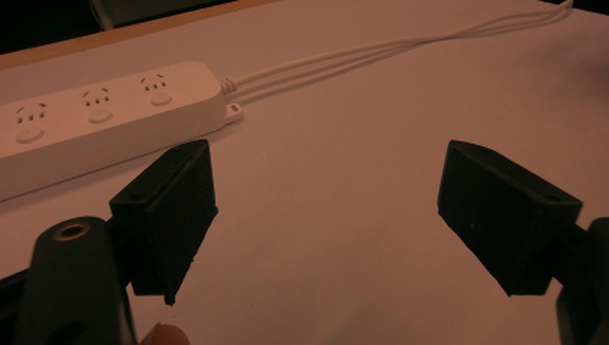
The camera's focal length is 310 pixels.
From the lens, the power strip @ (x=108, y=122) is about 21 cm away.
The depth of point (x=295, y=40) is 38 cm.
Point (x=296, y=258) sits 18 cm from the camera.
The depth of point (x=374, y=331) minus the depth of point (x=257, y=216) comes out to -5 cm.
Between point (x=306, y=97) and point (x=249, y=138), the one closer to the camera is point (x=249, y=138).
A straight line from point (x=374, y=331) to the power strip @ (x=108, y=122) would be 21 cm long.
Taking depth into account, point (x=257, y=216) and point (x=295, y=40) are 27 cm apart.
